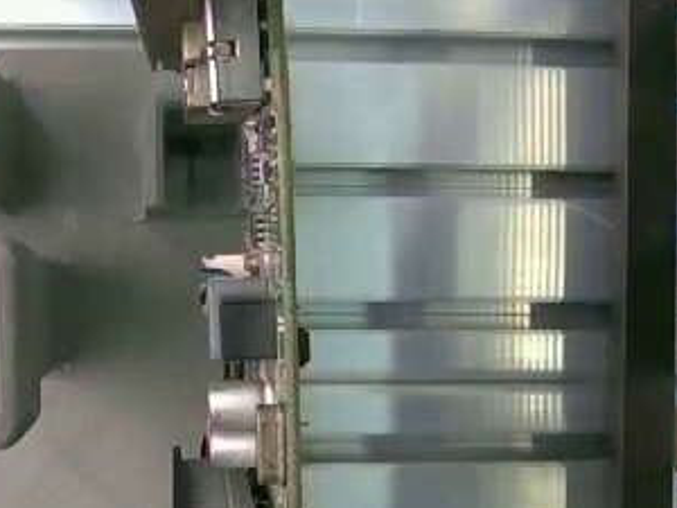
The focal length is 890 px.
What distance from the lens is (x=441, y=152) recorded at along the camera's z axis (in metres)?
0.274

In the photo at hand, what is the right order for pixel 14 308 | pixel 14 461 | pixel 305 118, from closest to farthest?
pixel 14 308 < pixel 14 461 < pixel 305 118

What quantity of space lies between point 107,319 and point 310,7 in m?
0.109

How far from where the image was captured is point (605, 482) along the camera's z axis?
280mm

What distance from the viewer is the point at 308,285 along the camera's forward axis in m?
0.266

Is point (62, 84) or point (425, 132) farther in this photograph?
point (425, 132)

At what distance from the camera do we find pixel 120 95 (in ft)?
0.825

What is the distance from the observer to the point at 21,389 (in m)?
0.113

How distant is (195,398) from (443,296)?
80 millimetres

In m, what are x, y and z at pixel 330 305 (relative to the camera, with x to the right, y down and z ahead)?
(-0.003, 0.016, 0.266)

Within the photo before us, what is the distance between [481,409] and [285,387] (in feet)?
0.541

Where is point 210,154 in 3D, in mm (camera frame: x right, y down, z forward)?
(-36, -28, 246)

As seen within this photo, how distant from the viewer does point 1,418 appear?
10.9cm

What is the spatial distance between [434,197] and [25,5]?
133mm

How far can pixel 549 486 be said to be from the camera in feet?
0.907

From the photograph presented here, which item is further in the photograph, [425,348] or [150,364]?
[425,348]

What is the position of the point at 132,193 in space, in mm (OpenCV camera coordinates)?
(-59, -18, 250)

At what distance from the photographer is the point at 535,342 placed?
0.911 ft

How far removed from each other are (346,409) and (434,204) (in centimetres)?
6.6

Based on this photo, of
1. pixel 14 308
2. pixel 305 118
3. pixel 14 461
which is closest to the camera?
pixel 14 308

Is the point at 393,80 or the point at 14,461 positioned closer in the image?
the point at 14,461

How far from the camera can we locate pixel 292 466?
0.381 ft

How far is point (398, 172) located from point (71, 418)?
120mm
